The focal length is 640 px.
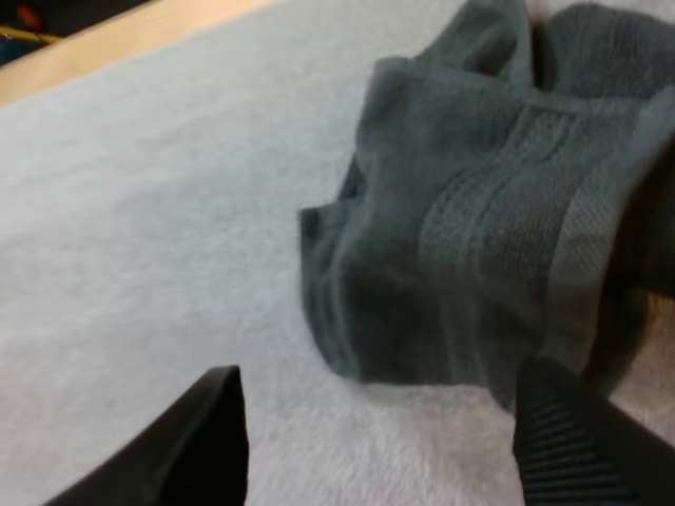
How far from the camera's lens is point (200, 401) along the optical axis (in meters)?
0.103

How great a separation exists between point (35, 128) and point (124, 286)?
0.239m

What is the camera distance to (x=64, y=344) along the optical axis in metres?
0.451

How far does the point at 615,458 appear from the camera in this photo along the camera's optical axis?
0.082 metres

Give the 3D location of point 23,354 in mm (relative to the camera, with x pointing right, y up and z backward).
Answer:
(-234, -67, -470)

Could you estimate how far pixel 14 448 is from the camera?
436 mm

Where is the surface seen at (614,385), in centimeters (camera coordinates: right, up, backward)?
(11.3, -5.2, -27.1)

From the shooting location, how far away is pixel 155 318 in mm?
415

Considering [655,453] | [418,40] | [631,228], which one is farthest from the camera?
[418,40]

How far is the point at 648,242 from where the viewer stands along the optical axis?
25.7cm

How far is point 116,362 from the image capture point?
0.418m

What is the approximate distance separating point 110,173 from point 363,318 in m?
0.285

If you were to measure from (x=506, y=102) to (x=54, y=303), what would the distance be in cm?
35.5

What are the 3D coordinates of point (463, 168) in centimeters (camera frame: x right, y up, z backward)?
(5.3, 4.2, -28.7)

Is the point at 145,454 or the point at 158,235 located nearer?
the point at 145,454

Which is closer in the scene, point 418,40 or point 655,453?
point 655,453

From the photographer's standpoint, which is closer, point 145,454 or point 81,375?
point 145,454

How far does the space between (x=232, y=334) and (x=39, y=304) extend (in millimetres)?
191

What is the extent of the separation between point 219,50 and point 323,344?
0.846ft

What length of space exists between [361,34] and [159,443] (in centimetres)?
35.4

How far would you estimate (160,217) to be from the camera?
448 mm

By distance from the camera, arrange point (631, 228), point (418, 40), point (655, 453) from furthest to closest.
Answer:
point (418, 40) → point (631, 228) → point (655, 453)

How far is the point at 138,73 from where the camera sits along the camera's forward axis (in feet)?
1.745
